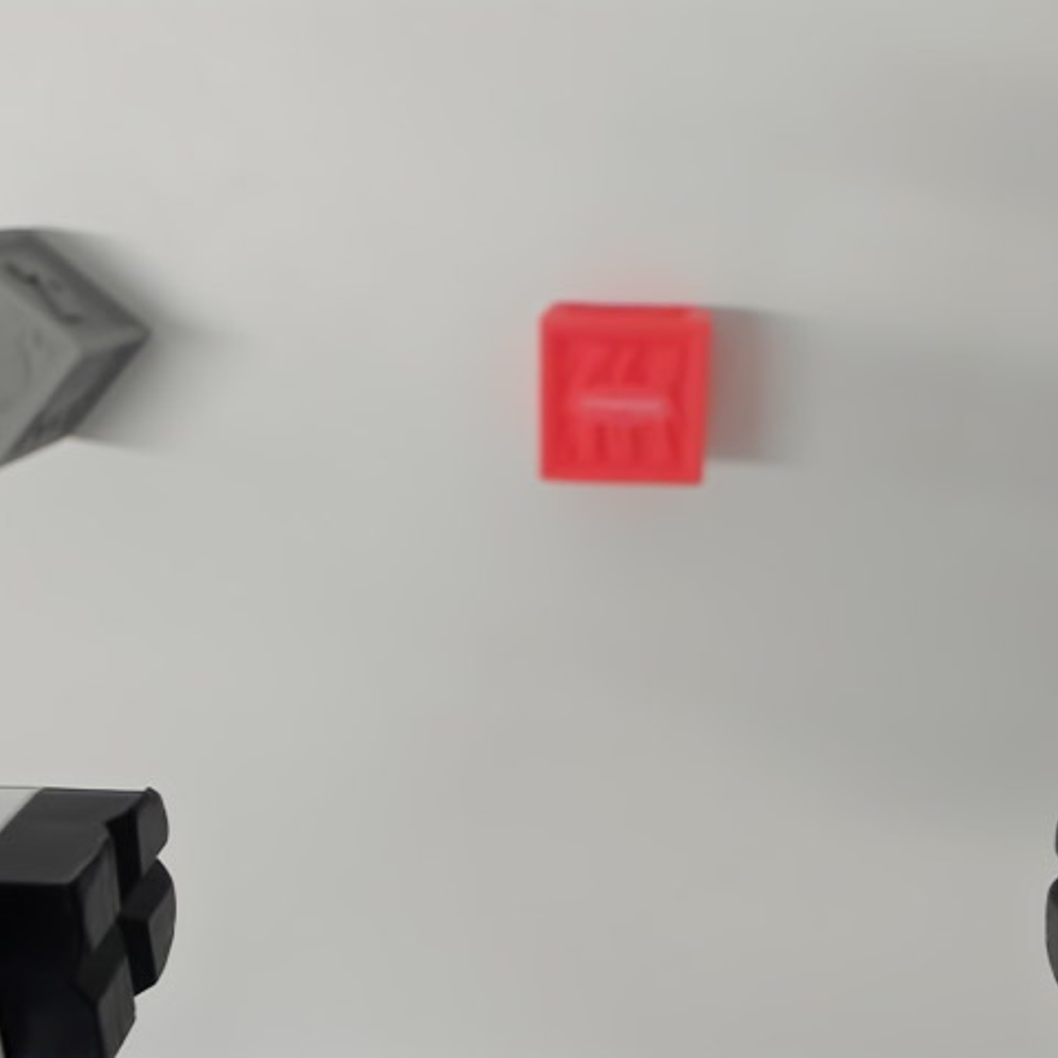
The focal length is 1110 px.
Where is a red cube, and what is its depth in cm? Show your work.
Position in the image: (624, 364)
Opposite edges: (543, 392), (706, 396)
Span in pixels = sqrt((706 - 543)^2 + (396 - 392)^2) = 163 px
True span: about 5.2 cm
Depth = focal length * true span / span in pixels = 1110 * 5.2 / 163 = 35.4 cm
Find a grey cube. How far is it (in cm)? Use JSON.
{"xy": [23, 340], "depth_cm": 35.5}
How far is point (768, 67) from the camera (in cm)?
38.0
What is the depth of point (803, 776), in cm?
45.1
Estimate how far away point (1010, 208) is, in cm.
39.2
